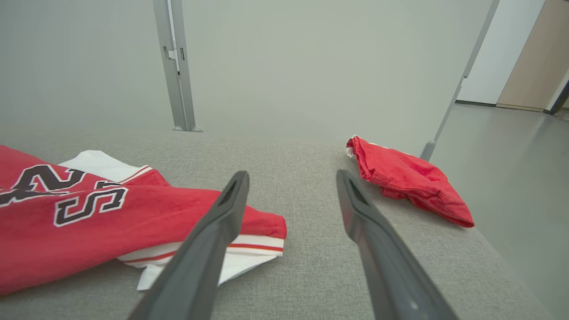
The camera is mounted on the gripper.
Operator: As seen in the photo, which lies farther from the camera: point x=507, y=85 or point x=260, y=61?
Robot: My answer is point x=507, y=85.
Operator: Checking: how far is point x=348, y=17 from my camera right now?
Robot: The camera is 65.8 cm from point x=348, y=17.
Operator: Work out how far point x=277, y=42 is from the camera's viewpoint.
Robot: It's about 68.2 cm away.
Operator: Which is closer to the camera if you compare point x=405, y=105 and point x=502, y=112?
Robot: Point x=405, y=105 is closer to the camera.
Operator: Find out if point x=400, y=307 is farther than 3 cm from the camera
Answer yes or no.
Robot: Yes.
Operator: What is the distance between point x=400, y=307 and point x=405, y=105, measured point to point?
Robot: Roughly 89.5 cm.
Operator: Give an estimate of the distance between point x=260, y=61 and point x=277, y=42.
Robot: 7.6 cm or so.
